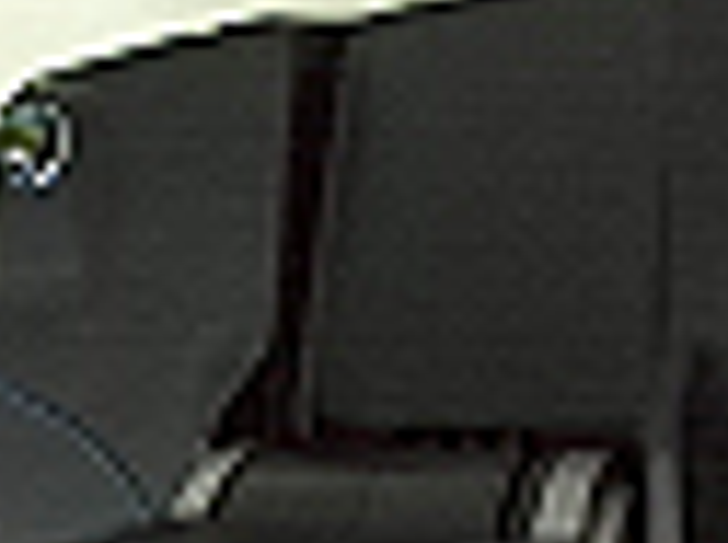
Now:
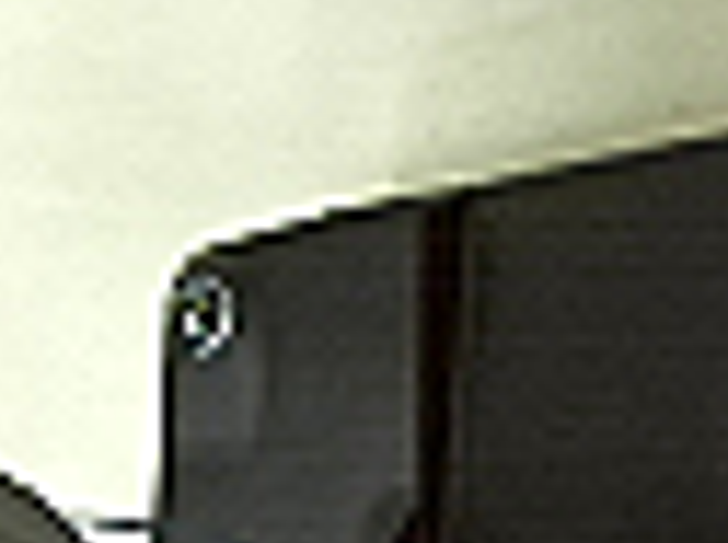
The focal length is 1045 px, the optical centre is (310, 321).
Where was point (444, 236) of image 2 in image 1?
[318, 65]
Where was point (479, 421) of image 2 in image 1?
[346, 265]
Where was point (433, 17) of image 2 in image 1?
out of view
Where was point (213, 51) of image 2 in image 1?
out of view
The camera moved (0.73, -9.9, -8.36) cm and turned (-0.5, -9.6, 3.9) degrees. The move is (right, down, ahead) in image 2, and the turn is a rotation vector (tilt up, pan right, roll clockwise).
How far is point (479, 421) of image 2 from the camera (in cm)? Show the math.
Same point in image 1: (346, 265)
Lens distortion: small
Without the rotation = (346, 265) rotated by (0.5, 9.6, -3.9) degrees = (520, 246)
Shift in y = 246 - 421 = -175 px
Pixels from centre = 246 - 321 = -75 px
Depth = (focal length · move down - pixels from centre · move ahead) / shift = (1045 · (-9.9) - (-75) · (-8.36)) / (-175) = (-10345.5 - 627) / (-175) = -10972.5 / (-175) = 62.7 cm
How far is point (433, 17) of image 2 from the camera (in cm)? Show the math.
Same point in image 1: out of view, so can't triangulate
Depth ≈ 94.7 cm
